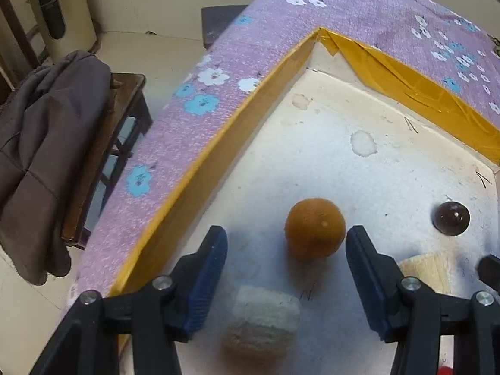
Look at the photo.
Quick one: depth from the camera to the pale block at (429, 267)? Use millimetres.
115
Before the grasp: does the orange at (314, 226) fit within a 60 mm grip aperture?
yes
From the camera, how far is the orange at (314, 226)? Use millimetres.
122
